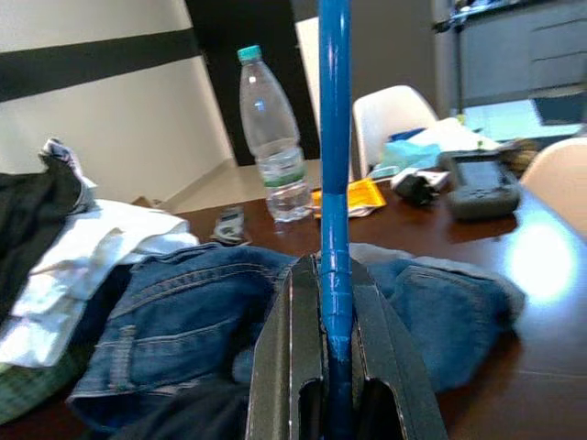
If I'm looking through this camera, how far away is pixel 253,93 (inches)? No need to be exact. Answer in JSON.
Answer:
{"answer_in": 21}
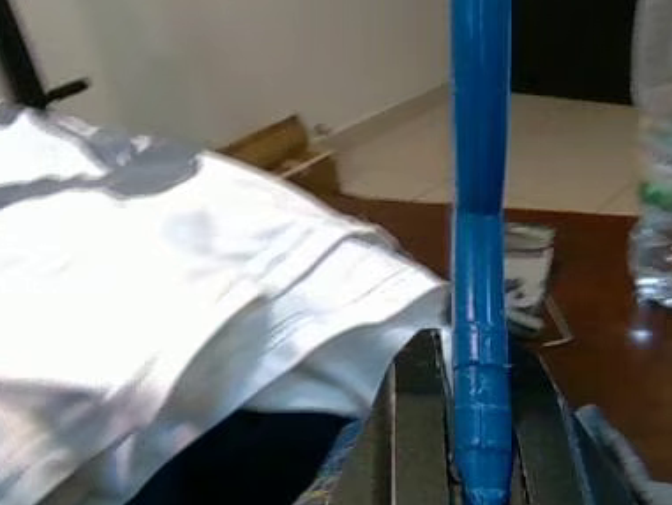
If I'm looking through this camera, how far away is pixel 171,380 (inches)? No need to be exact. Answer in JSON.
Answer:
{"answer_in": 8}
